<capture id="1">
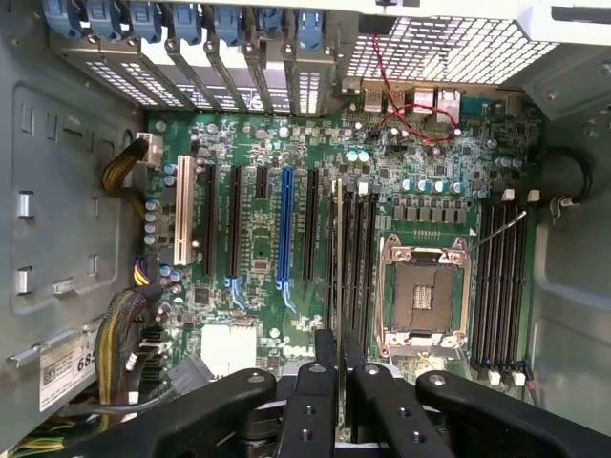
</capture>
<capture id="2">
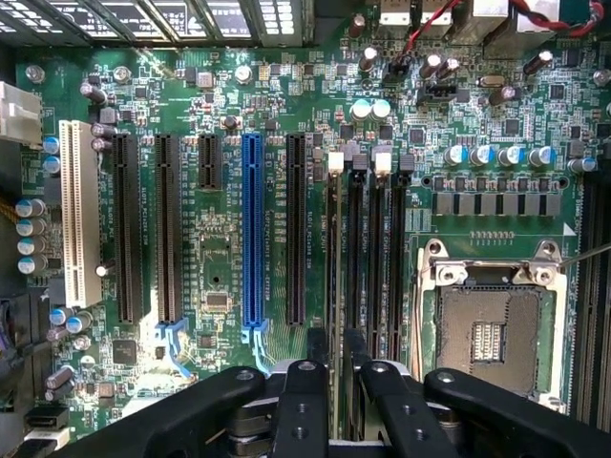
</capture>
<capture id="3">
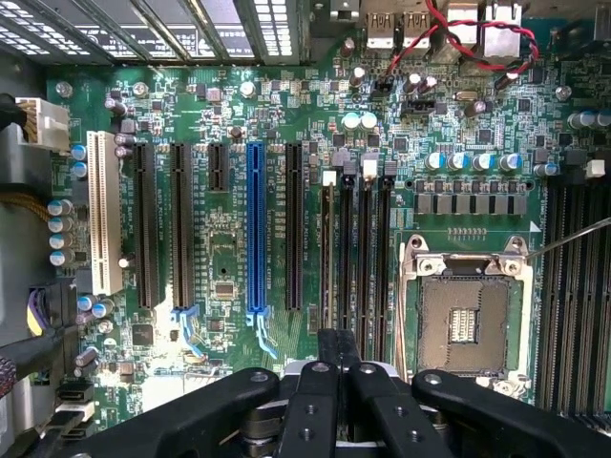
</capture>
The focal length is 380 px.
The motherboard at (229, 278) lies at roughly 0.210m from the camera.
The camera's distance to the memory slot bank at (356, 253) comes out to 0.206m.
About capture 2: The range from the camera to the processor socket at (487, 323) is 0.184m.
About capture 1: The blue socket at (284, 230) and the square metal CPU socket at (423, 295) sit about 0.126m from each other.
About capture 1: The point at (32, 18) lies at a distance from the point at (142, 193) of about 0.140m.
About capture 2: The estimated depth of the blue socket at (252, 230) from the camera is 0.176m.
